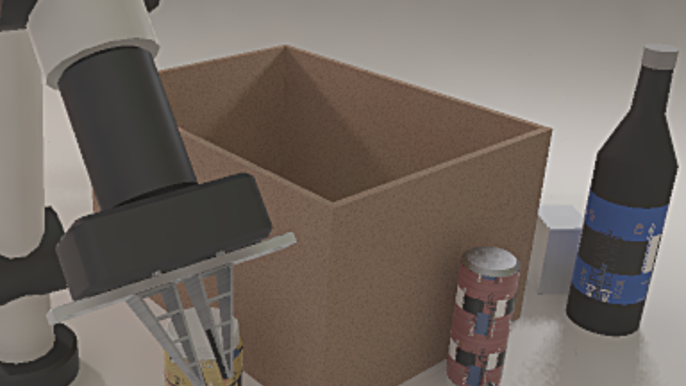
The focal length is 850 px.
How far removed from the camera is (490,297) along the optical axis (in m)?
0.785

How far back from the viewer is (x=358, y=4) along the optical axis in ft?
7.868

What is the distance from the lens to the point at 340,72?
105.2 centimetres

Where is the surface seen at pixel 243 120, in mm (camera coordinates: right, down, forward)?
(-130, -95, 1104)

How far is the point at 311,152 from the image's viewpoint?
3.705ft

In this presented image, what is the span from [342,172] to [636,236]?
364 millimetres

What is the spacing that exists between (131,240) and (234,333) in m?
0.354

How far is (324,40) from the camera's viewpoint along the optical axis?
2.024 meters

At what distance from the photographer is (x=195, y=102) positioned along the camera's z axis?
103.7 centimetres

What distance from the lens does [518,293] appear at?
0.940m

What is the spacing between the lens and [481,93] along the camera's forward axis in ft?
5.563

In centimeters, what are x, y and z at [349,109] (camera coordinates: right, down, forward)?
(0.6, -10.3, 105.8)

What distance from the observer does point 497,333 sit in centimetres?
80.3

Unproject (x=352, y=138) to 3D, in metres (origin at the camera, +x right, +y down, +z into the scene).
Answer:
(0.011, -0.068, 1.066)
